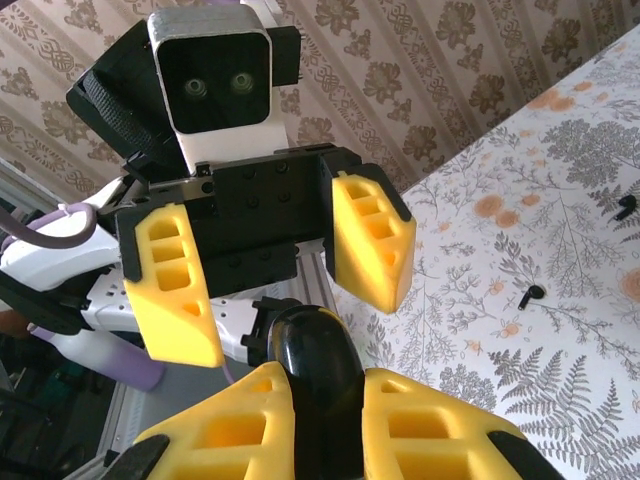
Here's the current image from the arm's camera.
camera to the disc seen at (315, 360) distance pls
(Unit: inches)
3.4 inches

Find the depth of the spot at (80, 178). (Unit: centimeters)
65.0 centimeters

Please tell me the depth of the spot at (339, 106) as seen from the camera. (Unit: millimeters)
659 millimeters

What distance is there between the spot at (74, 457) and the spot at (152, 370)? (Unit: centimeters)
264.2 centimeters

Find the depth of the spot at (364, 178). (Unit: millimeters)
172 millimeters

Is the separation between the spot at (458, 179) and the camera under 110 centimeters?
Yep

